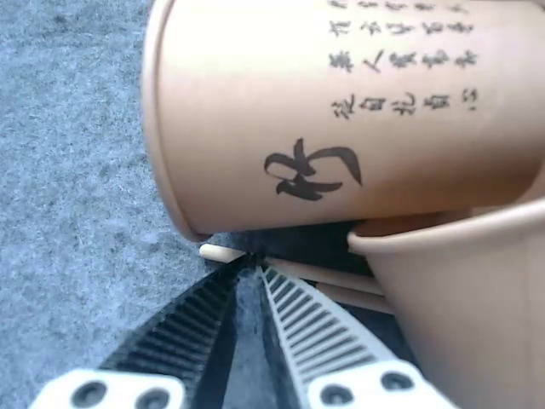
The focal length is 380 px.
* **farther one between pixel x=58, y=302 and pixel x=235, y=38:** pixel x=58, y=302
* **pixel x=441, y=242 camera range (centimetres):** 6.2
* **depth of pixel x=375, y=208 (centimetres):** 9.0
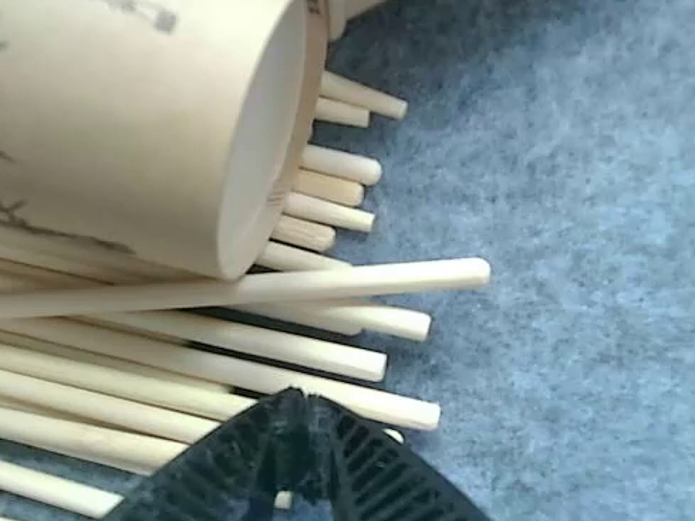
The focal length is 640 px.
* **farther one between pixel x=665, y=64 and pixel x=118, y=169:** pixel x=665, y=64
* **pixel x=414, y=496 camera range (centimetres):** 9.4
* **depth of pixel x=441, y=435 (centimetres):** 13.1
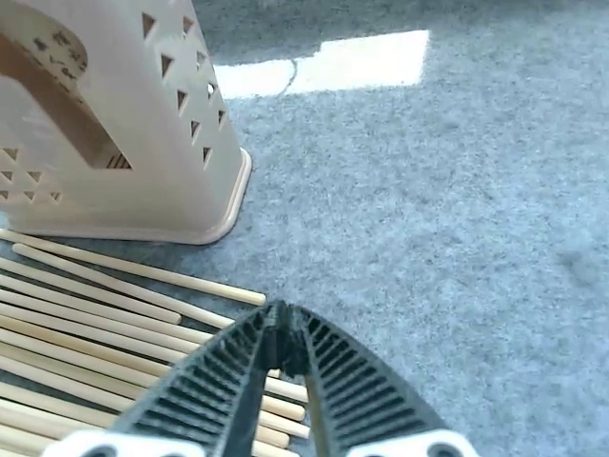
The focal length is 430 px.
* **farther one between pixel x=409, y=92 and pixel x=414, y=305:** pixel x=409, y=92
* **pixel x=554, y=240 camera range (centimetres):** 20.7
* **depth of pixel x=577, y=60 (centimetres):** 28.0
